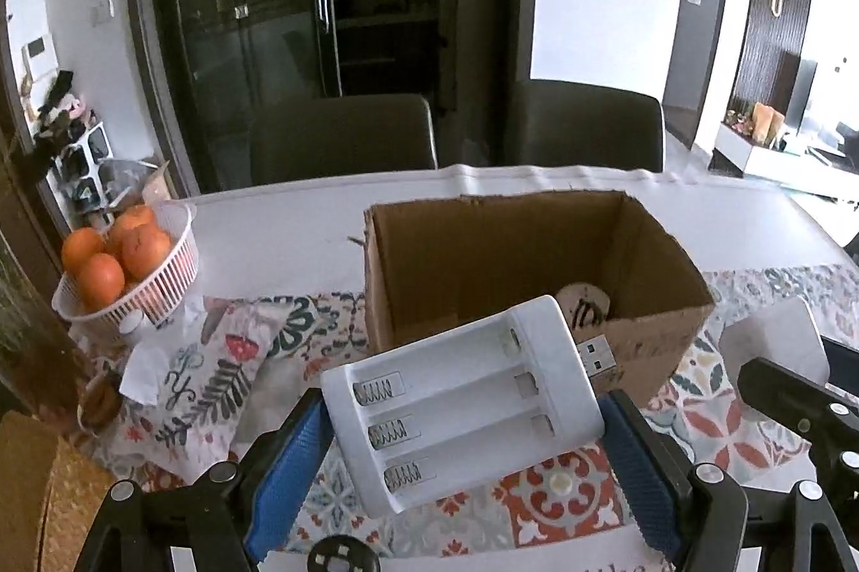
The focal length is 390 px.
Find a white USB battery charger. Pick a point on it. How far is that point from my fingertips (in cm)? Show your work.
Where the fingertips would meet: at (464, 393), depth ≈ 13.1 cm
White USB battery charger: at (436, 416), depth ≈ 11.0 cm
Forward = object depth − fingertip depth = 11.0 − 13.1 = -2.1 cm
Right of the fingertips ≈ -0.8 cm
Down from the fingertips ≈ 0.2 cm
Distance = √(forward² + right² + down²) = √((-2.1)² + (-0.8)² + 0.2²) = 2.3 cm
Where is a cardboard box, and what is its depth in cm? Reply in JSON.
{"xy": [446, 264], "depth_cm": 35.2}
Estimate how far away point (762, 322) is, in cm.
11.8
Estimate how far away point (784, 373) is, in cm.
10.0
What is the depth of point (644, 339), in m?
0.236
